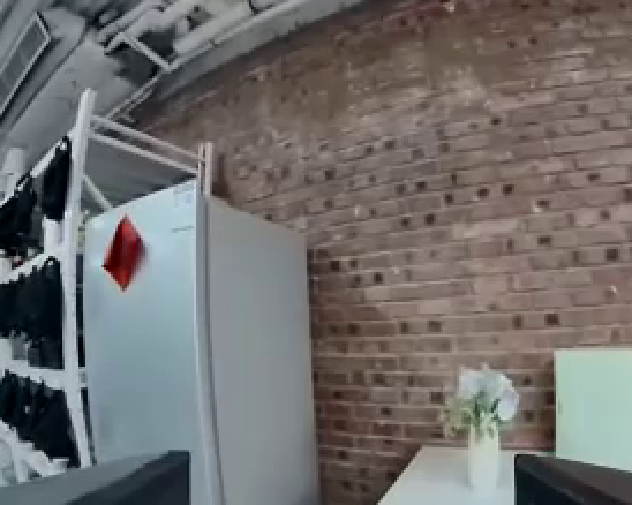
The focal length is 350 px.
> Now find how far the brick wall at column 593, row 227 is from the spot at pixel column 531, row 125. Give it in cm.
35.7 centimeters
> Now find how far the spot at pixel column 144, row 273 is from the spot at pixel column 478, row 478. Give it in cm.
90.3 centimeters
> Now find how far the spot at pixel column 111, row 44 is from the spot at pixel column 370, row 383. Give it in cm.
182.2 centimeters
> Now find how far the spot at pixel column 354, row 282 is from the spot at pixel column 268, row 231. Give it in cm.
33.8 centimeters
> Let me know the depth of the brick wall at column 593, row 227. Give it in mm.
790 millimeters
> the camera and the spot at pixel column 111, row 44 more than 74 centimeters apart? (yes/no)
yes
